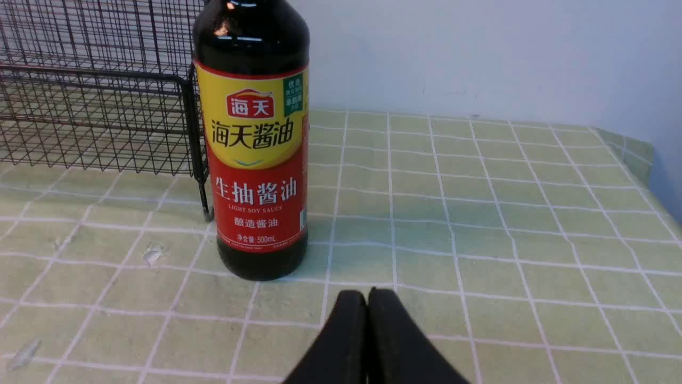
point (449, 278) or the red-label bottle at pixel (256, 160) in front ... The red-label bottle at pixel (256, 160).
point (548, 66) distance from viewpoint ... 0.558 m.
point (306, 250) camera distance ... 0.373 m.
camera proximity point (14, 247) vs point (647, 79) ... Point (14, 247).
